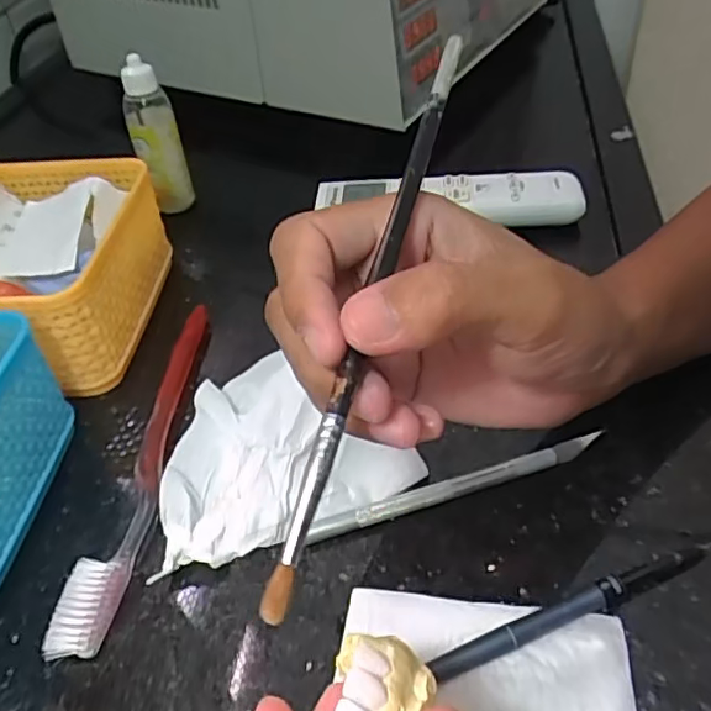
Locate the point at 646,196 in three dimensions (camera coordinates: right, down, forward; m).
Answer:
(0.247, -0.135, 0.582)

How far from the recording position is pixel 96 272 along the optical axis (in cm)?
32.4

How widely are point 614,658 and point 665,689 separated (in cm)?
1.8

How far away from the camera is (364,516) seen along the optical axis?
0.900ft

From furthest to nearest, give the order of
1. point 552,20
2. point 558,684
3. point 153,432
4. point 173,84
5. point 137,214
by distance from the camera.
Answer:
point 552,20 → point 173,84 → point 137,214 → point 153,432 → point 558,684

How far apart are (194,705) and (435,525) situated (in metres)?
0.11

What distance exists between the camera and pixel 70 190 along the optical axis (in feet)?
1.28

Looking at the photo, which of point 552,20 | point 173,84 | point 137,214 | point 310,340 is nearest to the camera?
point 310,340

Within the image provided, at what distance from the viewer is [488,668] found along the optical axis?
0.23 meters

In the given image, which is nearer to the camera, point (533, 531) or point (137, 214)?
point (533, 531)

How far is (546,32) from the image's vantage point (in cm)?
79.9

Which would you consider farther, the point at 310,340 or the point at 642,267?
the point at 642,267

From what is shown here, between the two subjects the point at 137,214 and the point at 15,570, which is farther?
the point at 137,214

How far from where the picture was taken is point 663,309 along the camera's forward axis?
25.0 cm

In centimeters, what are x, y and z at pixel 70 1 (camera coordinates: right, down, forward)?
(-24.6, -30.6, 59.4)

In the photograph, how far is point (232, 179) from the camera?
0.65 m

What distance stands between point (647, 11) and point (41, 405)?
1.05 meters

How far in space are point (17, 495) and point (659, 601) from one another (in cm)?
25.2

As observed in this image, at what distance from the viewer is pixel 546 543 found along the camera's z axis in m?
0.27

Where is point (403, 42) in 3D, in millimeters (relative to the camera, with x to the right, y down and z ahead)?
(35, -228, 501)

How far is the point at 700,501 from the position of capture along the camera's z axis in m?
0.28

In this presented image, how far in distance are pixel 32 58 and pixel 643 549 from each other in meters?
0.78

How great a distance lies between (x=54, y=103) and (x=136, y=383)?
1.812 ft
